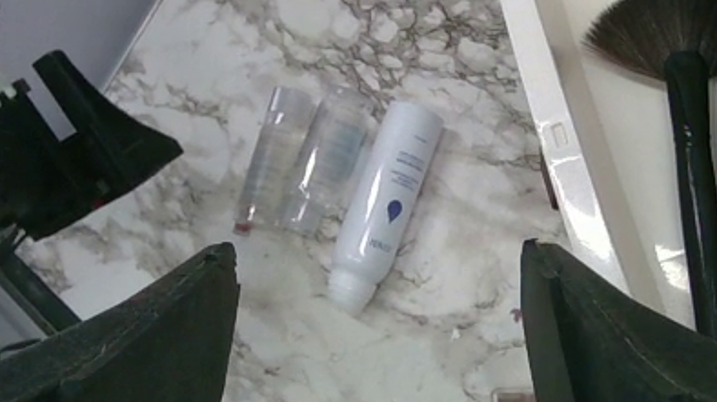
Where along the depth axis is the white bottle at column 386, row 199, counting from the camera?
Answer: 50.5 centimeters
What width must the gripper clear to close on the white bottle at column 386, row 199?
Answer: 4.2 centimeters
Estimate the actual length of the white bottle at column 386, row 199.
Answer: 15.5 centimeters
